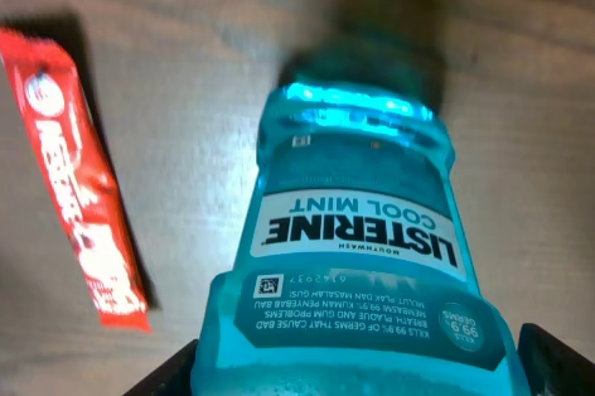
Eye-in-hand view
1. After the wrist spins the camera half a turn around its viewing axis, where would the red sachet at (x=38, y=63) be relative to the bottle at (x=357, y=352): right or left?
right
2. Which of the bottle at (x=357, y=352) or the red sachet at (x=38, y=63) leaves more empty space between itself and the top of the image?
the bottle
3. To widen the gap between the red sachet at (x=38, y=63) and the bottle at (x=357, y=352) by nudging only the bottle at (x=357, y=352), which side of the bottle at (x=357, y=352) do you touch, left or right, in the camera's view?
left
